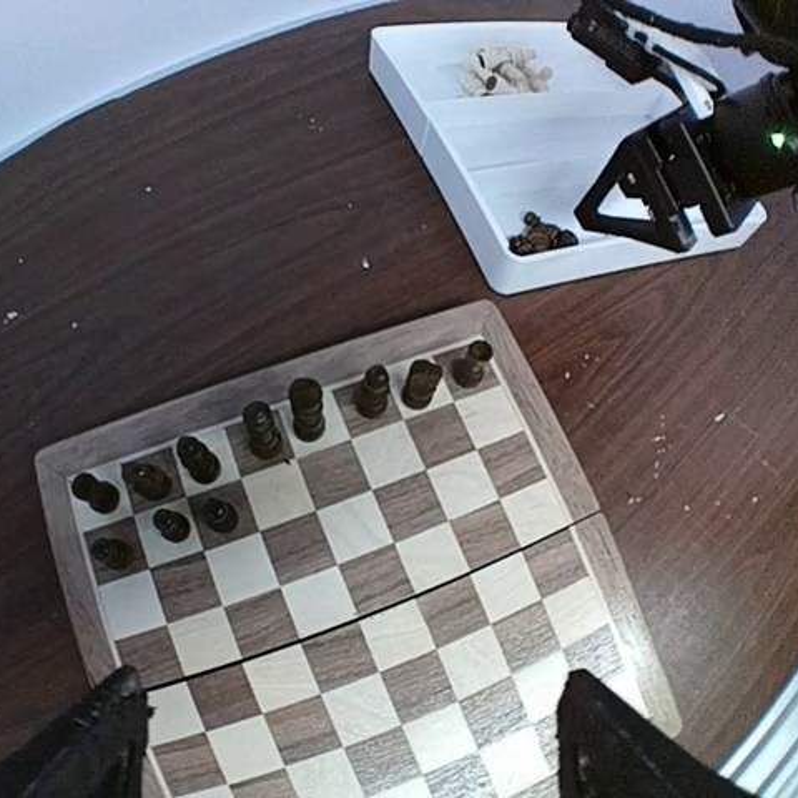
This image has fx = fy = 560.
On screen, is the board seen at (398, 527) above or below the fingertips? above
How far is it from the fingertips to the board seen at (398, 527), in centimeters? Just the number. 18.9
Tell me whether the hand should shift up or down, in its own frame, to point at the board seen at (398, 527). down
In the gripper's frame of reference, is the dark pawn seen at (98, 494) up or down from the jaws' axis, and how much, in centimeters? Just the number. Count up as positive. -5.5
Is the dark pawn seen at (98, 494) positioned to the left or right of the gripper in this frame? left
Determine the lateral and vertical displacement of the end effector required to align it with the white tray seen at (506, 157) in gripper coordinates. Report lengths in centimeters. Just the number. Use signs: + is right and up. (+12.0, +10.9)
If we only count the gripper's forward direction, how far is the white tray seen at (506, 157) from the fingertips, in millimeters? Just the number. 392
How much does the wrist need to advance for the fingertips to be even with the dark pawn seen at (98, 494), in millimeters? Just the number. 154
